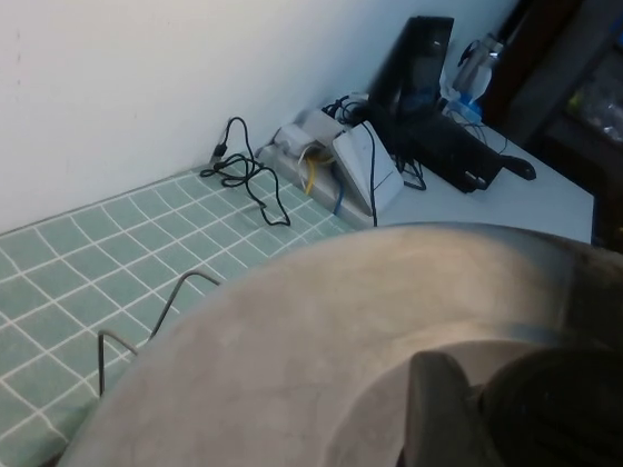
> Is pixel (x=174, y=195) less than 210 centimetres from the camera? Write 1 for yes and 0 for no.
1
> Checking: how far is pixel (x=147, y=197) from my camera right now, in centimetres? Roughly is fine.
86
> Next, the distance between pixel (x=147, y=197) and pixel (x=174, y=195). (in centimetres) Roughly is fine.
5
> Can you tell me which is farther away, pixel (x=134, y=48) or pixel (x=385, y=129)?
pixel (x=385, y=129)
